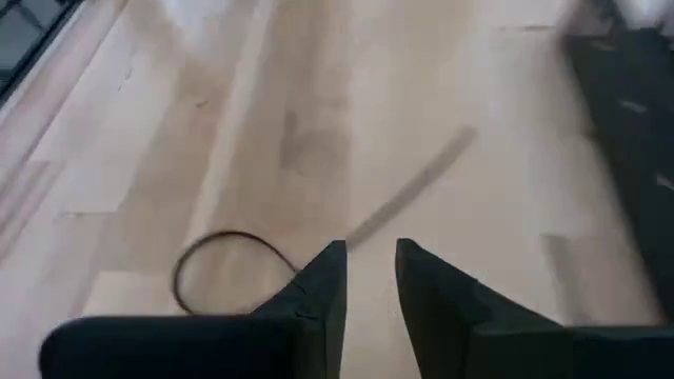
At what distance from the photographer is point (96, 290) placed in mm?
173

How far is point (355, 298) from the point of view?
6.10 inches

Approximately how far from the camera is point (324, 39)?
25.6 cm

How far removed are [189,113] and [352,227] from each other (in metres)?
0.144

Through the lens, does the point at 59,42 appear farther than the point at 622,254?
Yes

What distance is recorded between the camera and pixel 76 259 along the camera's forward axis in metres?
0.183

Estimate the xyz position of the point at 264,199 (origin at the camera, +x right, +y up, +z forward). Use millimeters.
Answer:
(-41, -5, 189)

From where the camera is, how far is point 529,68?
0.216m

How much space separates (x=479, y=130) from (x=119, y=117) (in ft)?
0.794

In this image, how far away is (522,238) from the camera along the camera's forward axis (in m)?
0.160

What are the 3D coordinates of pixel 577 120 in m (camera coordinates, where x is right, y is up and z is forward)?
(0.134, 0.040, 0.191)

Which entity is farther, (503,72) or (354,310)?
(503,72)

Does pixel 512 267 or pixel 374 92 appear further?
pixel 374 92

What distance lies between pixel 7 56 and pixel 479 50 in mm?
390

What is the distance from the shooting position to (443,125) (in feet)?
0.658

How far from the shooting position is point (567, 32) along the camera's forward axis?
22.8 cm
